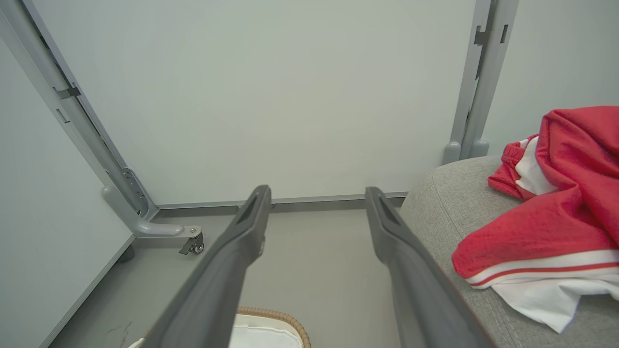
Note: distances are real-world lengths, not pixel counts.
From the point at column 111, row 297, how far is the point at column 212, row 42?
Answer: around 725 mm
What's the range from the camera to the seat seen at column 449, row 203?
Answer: around 306 mm
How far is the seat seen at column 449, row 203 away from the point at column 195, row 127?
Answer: around 617 mm
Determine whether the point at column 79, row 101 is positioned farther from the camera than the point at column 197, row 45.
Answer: yes
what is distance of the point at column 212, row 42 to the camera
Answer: around 518 mm
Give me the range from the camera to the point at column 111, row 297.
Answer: around 631 mm
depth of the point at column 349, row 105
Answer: around 577 mm
